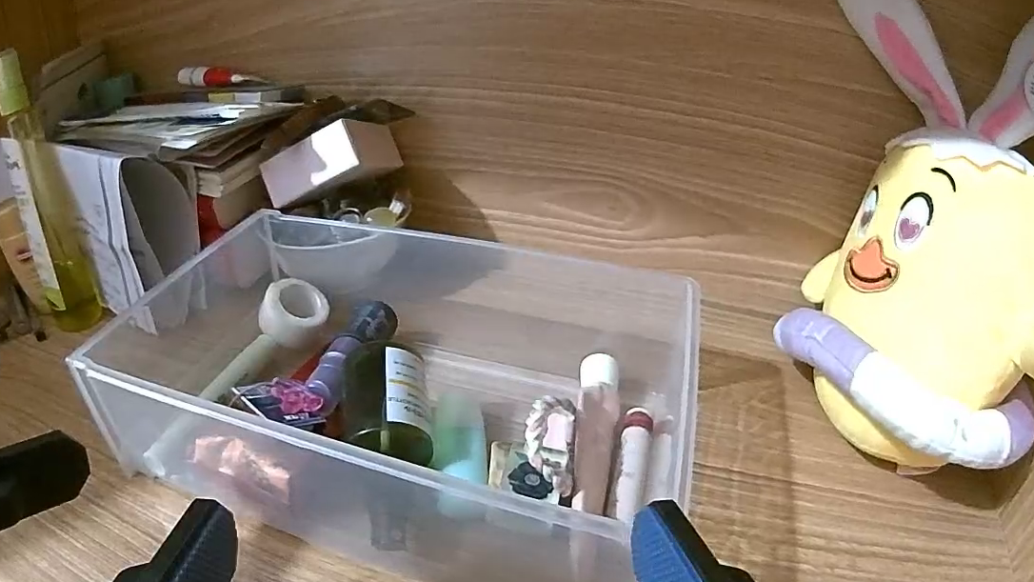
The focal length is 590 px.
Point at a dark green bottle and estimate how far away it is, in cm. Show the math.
Location: (385, 406)
Opposite edges: (343, 403), (430, 403)
Span in the image = 430 - 343 = 87 px
Physical span ≈ 3.9 cm
Distance = focal length * physical span / span in the image = 590 * 3.9 / 87 = 26.4 cm
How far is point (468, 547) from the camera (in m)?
0.195
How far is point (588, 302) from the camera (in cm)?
29.7
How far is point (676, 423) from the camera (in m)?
0.204
